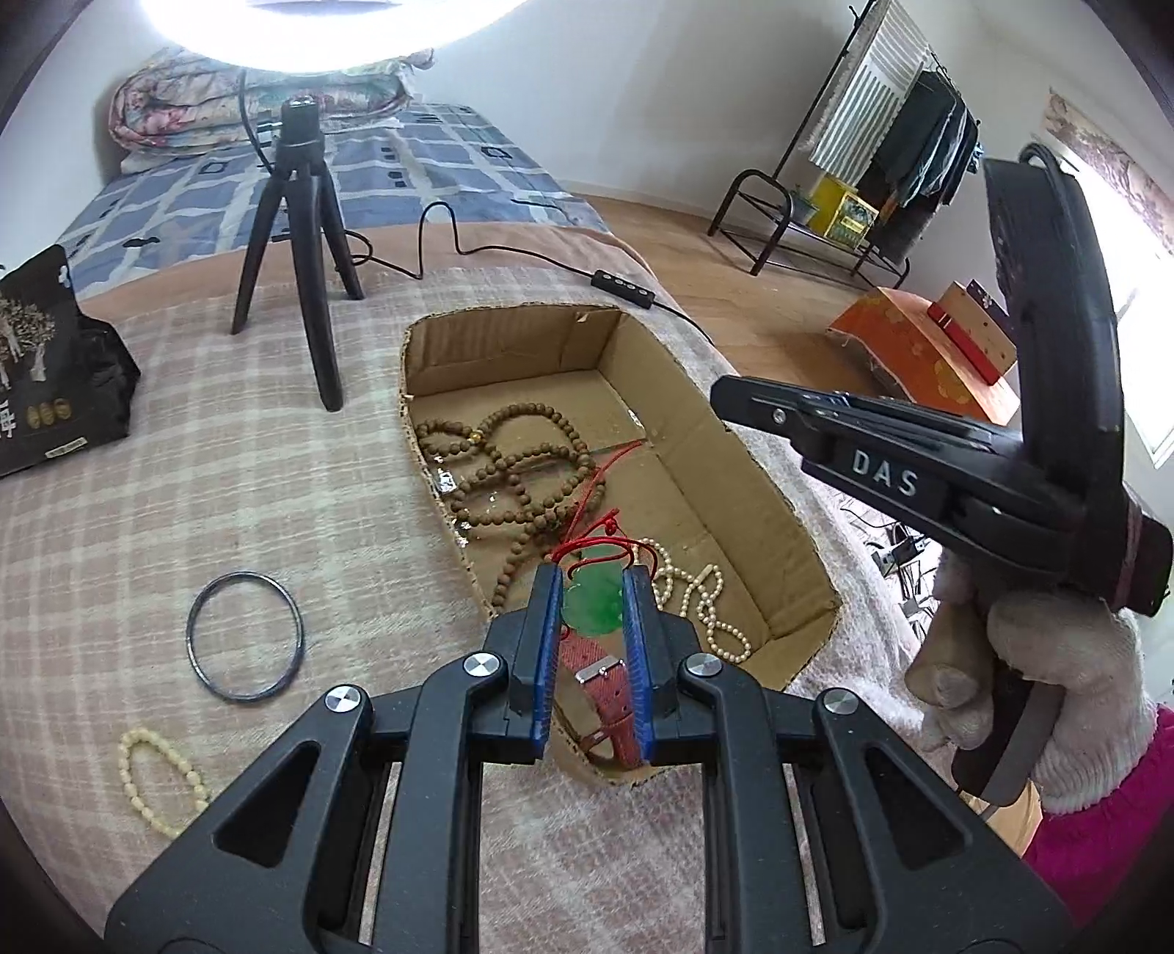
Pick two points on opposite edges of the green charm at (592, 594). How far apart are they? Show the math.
True span ≈ 2.0 cm
Edges: (591, 636), (594, 564)
Span in the image = √((594 − 591)² + (636 − 564)²) = 72 px
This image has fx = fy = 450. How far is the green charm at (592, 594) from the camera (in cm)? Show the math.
Distance from the camera = focal length × true span / span in the image = 450 × 2.0 / 72 = 12.5 cm
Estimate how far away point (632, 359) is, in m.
0.33
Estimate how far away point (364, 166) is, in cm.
57.3
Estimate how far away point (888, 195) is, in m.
1.63
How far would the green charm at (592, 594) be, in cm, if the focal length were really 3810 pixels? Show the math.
Distance from the camera = focal length × true span / span in the image = 3810 × 2.0 / 72 = 105.8 cm
